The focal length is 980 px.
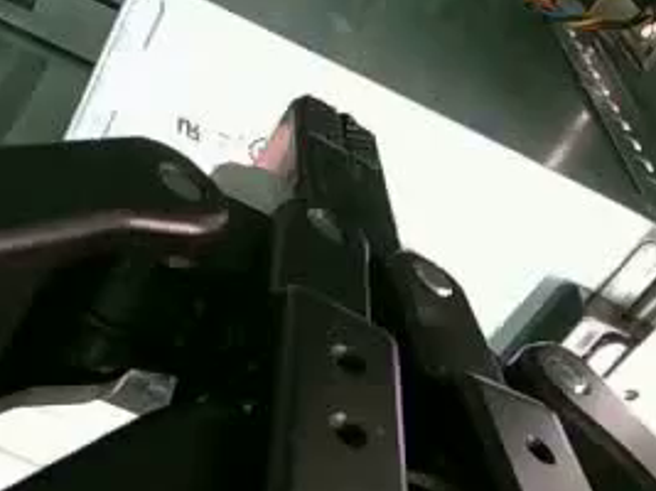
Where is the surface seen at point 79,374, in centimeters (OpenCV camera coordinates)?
(-2.7, 1.4, 10.4)

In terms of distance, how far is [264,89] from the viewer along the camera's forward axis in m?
0.209

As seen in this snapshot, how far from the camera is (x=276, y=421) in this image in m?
0.082

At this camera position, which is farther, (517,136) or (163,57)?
(517,136)

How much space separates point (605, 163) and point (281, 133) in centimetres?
11.7

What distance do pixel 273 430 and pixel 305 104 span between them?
8.7cm

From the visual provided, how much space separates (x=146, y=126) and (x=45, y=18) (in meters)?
0.161

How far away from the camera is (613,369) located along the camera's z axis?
233mm

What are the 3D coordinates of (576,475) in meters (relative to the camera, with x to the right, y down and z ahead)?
(0.024, 0.022, 0.096)

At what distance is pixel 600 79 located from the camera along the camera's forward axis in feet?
0.991

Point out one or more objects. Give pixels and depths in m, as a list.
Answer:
- sticker (465,192): 0.223 m

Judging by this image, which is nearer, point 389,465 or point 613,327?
point 389,465

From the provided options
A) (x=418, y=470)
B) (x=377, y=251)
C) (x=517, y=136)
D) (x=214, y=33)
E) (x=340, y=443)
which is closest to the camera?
(x=340, y=443)

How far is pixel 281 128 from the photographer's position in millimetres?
159

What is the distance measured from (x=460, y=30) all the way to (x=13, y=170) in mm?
190

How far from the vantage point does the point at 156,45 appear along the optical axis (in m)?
0.202

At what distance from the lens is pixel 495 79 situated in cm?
25.1

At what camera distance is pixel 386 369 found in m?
0.096
